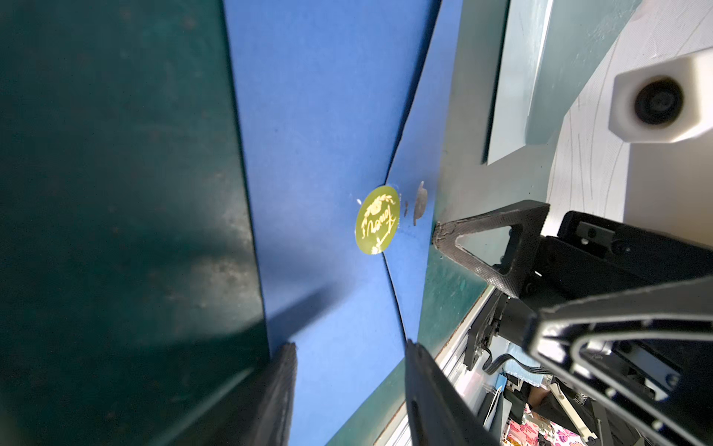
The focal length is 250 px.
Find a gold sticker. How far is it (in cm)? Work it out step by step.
Pixel: (377, 219)
Edge pixels: (371, 254), (384, 185)
Apparent size = √((384 - 371)² + (254 - 185)²) = 70 px
Actual size ≈ 3.0 cm
Distance = focal length × actual size / apparent size = 250 × 3.0 / 70 = 10.7 cm
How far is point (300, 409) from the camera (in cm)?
10.9
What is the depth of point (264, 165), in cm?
7.1
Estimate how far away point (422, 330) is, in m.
0.191
